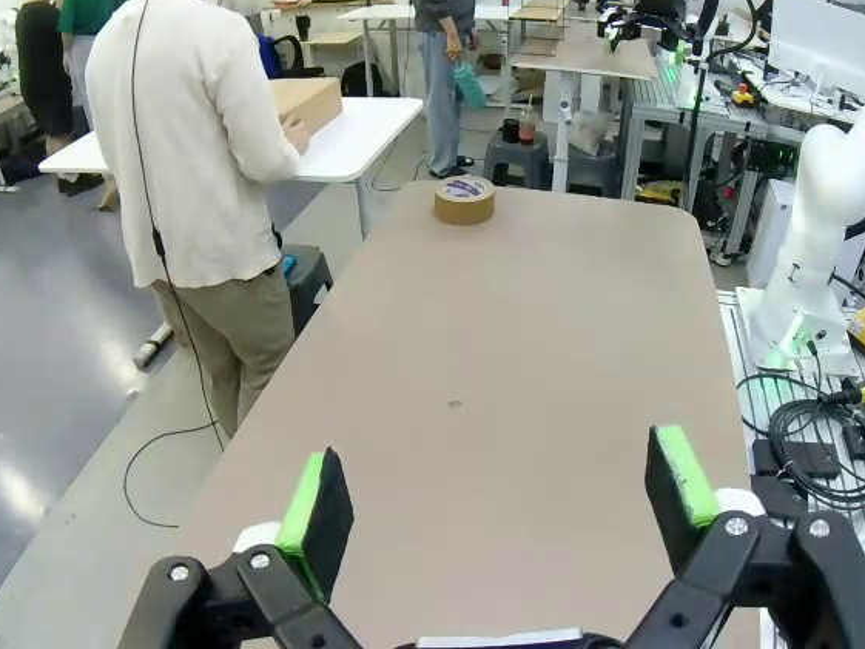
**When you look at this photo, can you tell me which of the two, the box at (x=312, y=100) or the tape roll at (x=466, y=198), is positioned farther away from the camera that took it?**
I'd go with the box.

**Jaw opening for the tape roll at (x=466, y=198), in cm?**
I'd estimate 10.4 cm.

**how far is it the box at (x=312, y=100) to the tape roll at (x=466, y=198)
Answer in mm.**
About 634 mm apart.

